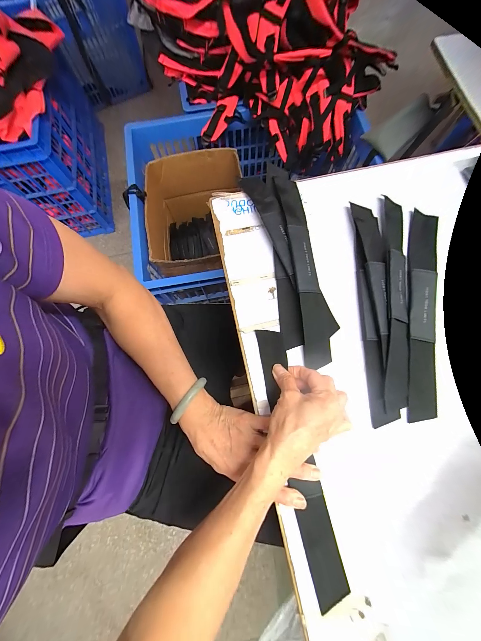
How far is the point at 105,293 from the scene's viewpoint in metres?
0.24

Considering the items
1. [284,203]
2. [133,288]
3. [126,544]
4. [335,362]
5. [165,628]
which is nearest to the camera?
[165,628]

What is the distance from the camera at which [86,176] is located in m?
1.05

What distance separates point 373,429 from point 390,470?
4.9 centimetres

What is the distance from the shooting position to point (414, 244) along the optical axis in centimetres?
33.7

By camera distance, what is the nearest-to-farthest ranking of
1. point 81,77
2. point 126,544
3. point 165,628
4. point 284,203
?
point 165,628, point 284,203, point 126,544, point 81,77

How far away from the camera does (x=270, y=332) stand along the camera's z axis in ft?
1.03

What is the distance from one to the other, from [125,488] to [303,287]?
351 millimetres

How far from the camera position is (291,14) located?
1.962ft

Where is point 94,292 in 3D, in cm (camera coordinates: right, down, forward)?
(-14.8, -2.9, 22.7)

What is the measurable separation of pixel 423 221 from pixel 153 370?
1.504 feet

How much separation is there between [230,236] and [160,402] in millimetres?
270

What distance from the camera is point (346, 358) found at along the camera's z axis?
307 mm

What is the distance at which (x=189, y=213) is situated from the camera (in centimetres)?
96.7

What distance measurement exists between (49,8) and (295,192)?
201.4 centimetres

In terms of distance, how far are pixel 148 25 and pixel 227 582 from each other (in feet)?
4.53

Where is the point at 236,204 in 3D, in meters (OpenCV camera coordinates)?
(-0.006, -0.193, 0.370)

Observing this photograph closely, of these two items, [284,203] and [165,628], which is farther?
[284,203]

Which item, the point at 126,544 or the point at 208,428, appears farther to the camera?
the point at 126,544

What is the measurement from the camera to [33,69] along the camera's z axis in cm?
79.8

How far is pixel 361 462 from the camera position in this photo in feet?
0.92

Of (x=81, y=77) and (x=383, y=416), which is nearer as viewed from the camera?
(x=383, y=416)

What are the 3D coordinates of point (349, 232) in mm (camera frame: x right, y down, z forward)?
(168, -136, 343)
